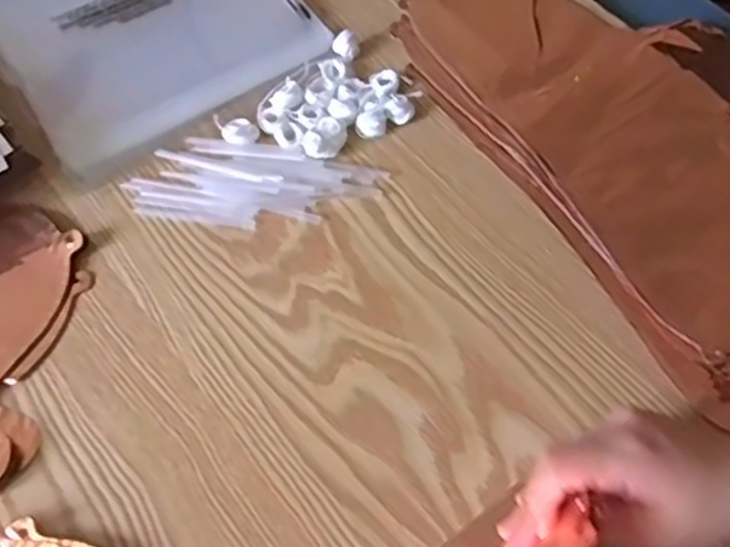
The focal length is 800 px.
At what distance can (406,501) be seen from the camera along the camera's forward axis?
1.400 ft

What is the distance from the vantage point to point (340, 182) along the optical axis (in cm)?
52.9

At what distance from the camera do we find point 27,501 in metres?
0.445

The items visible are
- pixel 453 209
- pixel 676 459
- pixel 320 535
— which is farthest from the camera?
pixel 453 209

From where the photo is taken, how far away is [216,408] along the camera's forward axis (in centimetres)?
46.3

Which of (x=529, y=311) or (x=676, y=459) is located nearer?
(x=676, y=459)

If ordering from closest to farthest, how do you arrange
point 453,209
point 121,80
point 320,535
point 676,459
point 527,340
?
point 676,459 < point 320,535 < point 527,340 < point 453,209 < point 121,80

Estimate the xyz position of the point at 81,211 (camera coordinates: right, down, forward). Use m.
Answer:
(-0.181, -0.041, 0.538)

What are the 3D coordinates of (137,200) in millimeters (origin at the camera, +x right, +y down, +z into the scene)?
(-147, -48, 540)

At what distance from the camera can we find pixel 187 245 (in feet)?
1.705

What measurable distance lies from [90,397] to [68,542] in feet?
0.269

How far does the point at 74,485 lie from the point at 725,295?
0.387 metres

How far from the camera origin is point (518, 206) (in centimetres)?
51.3

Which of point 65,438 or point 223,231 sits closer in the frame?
point 65,438

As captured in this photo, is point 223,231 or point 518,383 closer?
point 518,383

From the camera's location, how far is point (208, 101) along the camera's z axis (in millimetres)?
579

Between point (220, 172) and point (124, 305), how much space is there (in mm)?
104

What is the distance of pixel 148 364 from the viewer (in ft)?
1.577

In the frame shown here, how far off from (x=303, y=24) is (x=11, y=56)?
0.214 meters

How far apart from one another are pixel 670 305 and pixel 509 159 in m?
0.145

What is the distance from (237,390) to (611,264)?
23.7 cm

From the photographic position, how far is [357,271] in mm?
501

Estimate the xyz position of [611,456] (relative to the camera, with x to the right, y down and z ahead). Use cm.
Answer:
(10.7, 8.0, 34.0)
